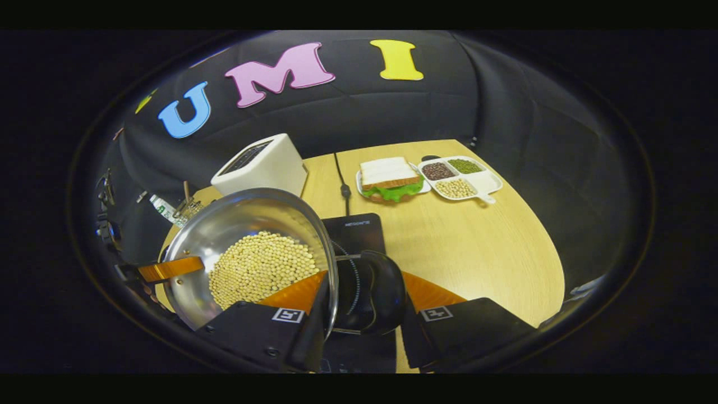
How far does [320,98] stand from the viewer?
17.63 inches

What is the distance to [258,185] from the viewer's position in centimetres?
23.9

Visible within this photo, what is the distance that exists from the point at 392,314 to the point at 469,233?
192 mm

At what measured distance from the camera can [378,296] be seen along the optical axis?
0.323 feet

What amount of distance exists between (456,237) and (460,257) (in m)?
0.04

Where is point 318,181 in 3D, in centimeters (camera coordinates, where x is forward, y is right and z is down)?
(37.6, -9.3, -8.8)

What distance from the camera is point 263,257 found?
18.9cm

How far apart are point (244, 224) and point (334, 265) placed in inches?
7.04

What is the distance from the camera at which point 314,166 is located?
1.425 ft

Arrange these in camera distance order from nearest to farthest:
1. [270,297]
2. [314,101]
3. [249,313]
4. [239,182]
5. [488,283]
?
[249,313] < [270,297] < [488,283] < [239,182] < [314,101]

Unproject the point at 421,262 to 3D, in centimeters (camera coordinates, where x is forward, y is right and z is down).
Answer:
(19.7, 7.8, 6.7)

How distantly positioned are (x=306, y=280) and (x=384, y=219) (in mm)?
172

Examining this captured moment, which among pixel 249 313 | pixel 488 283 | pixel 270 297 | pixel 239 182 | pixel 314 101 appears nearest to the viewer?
pixel 249 313

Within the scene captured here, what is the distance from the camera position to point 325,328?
0.08 m

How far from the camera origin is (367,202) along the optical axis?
0.971ft

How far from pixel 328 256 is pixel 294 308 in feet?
0.17

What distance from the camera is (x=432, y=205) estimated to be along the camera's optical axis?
0.26m

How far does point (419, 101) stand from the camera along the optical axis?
0.46 m

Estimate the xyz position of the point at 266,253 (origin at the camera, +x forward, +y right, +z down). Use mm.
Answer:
(193, -123, 57)

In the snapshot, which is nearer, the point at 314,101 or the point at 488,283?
the point at 488,283

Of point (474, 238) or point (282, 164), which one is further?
point (282, 164)

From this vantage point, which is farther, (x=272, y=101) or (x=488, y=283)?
(x=272, y=101)

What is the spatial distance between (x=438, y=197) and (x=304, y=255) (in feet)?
0.78
